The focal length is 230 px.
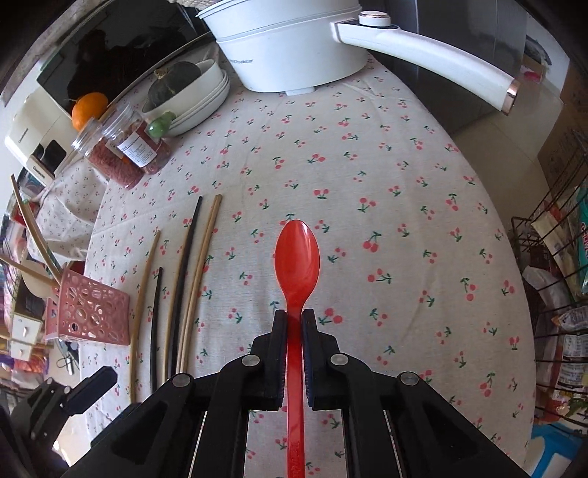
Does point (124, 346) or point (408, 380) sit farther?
point (124, 346)

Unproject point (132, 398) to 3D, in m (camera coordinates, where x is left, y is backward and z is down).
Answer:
(0.186, -0.171, 0.159)

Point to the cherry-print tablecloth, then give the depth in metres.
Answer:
(368, 177), 0.190 metres

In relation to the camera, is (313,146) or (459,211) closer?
(459,211)

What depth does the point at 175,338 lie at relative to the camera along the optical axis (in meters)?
0.184

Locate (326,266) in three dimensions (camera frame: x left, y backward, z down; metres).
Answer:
(-0.024, -0.173, 0.006)

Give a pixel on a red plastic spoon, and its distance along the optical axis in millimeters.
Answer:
(297, 257), 124 millimeters

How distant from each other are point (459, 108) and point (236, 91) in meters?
0.591

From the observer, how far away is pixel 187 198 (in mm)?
244

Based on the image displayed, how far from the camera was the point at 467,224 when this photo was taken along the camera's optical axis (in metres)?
0.149

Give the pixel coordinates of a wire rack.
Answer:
(551, 294)

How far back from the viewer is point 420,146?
186 millimetres

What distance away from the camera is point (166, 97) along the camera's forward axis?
0.240m

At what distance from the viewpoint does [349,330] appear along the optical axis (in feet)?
0.497

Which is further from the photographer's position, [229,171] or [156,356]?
[229,171]

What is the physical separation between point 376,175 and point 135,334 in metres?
0.299

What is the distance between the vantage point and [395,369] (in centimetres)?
13.2

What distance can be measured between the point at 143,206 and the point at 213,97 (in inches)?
7.71

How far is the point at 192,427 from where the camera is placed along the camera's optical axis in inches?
2.04

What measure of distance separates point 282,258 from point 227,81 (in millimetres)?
350
